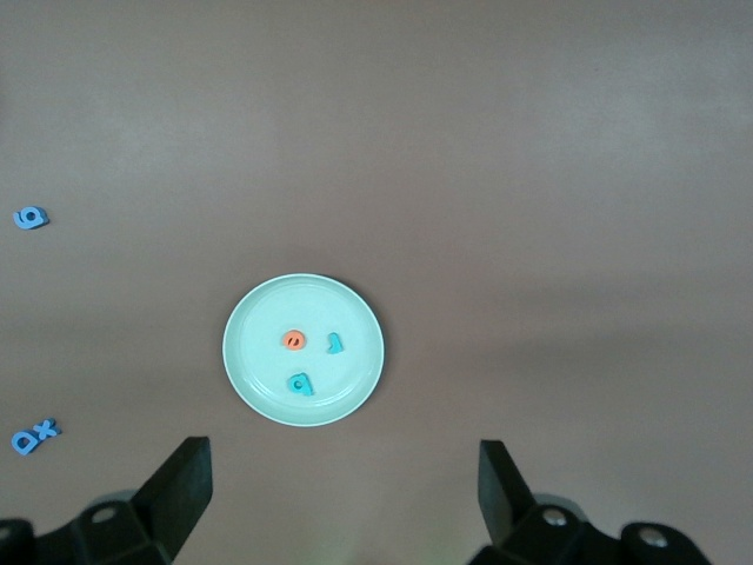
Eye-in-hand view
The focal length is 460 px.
Operator: the green plate seen at 314,383 how wide
Robot: 199 mm
Operator: Checking: how far is the green plate seen at 314,383 from my camera right now?
Robot: 591 mm
